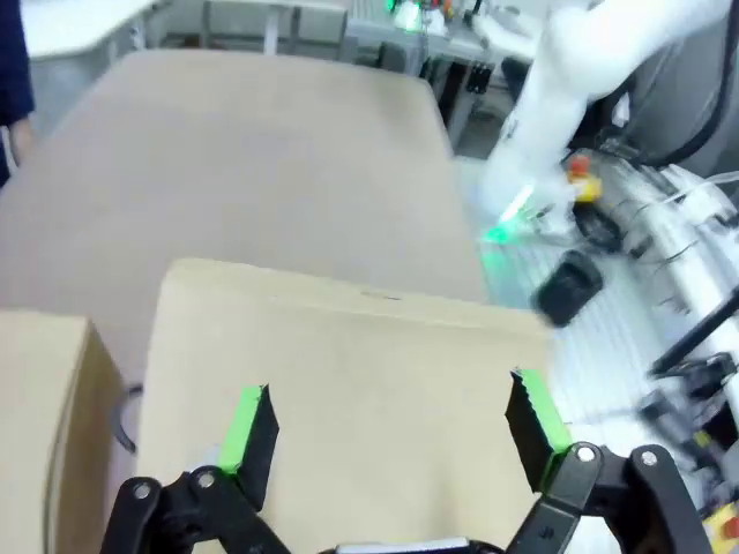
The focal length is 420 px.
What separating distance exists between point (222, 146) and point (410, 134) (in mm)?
280

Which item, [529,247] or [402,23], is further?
[402,23]

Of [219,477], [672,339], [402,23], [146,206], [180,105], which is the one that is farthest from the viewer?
[402,23]

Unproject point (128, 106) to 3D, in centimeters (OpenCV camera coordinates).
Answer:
(-35.6, -26.2, 51.1)

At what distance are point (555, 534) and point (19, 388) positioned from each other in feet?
0.845

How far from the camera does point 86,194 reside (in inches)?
15.40

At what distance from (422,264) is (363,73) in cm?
47.5

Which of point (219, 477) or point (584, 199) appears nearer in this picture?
point (219, 477)

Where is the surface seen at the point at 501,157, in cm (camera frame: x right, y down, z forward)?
(23.0, -21.8, 68.2)

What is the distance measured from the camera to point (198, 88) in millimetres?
571

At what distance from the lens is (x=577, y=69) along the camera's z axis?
0.483 meters

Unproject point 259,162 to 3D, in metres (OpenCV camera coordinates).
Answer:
(-0.134, -0.147, 0.484)

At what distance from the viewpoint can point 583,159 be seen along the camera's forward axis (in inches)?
30.38

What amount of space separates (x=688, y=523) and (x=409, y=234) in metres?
0.417

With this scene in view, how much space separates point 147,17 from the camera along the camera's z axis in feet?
4.004

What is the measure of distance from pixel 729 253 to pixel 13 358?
1.337 metres

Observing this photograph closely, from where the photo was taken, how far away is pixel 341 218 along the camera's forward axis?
453mm

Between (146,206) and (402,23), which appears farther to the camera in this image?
(402,23)

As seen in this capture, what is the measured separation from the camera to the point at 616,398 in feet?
1.845

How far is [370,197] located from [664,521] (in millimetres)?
455

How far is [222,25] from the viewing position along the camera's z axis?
219.3 centimetres

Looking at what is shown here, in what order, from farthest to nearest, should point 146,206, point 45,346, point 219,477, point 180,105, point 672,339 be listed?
point 672,339 → point 180,105 → point 146,206 → point 45,346 → point 219,477

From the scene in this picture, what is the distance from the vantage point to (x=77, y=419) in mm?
190
